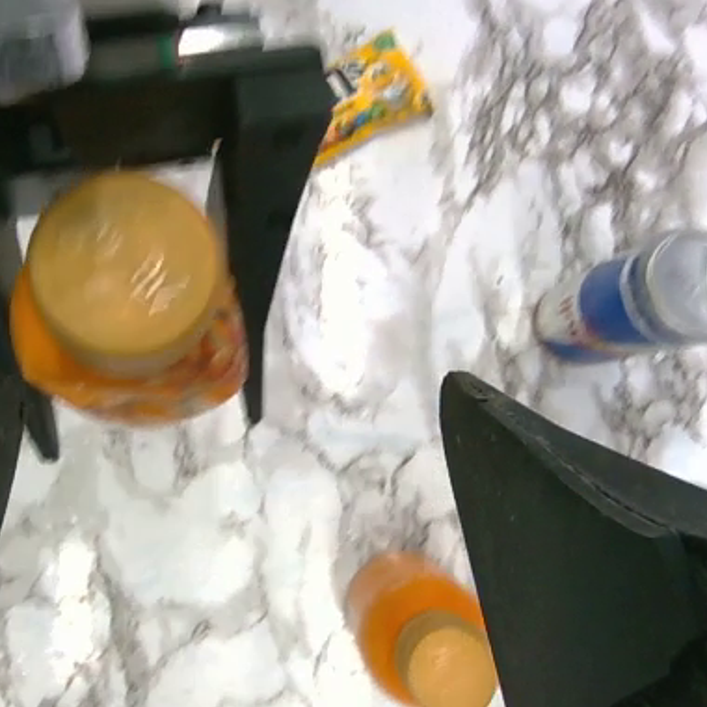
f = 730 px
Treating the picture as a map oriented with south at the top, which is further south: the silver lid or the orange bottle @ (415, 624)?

the silver lid

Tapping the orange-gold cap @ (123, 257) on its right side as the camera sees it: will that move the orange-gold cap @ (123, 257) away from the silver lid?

yes

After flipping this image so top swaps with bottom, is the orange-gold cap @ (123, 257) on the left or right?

left

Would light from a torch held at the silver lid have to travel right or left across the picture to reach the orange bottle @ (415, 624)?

left

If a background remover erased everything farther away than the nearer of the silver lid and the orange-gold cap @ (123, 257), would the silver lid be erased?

yes

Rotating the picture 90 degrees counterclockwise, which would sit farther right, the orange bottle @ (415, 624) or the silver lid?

the orange bottle

